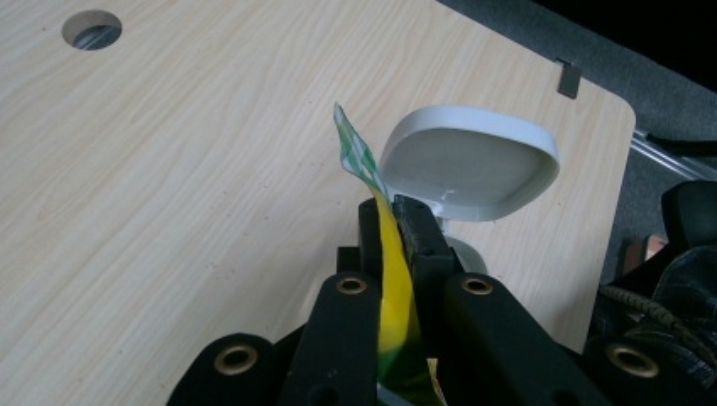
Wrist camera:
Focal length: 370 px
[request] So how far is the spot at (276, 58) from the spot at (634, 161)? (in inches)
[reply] Approx. 51.8 in.
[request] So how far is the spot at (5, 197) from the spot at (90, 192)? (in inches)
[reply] Approx. 2.2 in.
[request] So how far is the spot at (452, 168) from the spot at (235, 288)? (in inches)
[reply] Approx. 7.3 in.
